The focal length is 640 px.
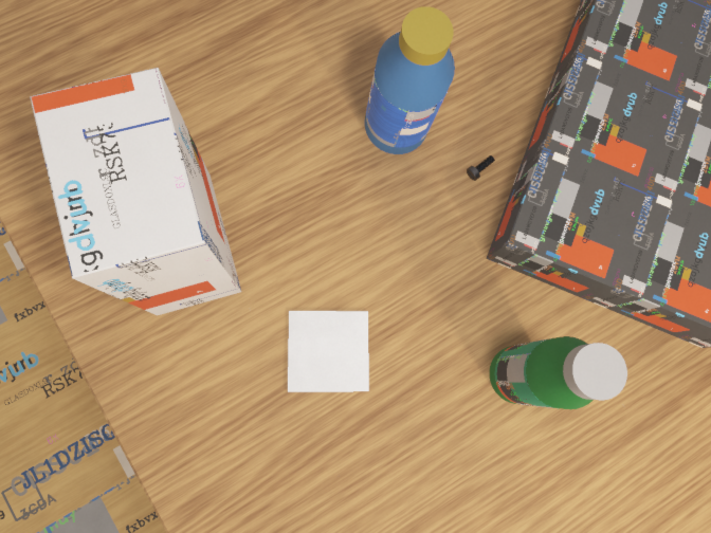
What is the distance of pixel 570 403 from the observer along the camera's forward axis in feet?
1.189

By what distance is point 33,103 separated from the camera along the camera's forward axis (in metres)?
0.309

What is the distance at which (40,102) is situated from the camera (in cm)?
30.9

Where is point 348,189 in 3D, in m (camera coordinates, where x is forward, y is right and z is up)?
(0.486, -0.005, 0.058)

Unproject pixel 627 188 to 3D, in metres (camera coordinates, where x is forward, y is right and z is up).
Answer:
(0.444, 0.191, 0.055)

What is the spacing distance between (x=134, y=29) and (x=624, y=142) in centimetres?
37.7

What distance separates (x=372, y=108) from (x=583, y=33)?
0.167m

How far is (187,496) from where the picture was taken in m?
0.440

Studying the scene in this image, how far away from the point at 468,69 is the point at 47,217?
34.0cm

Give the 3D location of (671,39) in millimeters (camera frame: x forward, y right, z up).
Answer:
(468, 234, 168)

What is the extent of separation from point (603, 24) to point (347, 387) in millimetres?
325

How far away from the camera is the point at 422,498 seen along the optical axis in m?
0.450

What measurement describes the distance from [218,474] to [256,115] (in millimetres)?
265

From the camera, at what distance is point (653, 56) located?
1.523 feet

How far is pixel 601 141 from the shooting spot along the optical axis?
44.9 cm

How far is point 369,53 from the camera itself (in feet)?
1.666

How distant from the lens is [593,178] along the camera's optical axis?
0.444 metres
